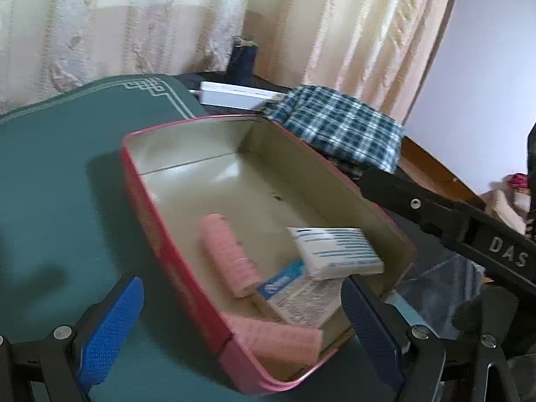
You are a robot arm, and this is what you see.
Query: Is the pink roller @ 238,271's width under 4 cm? Yes or no?
Result: yes
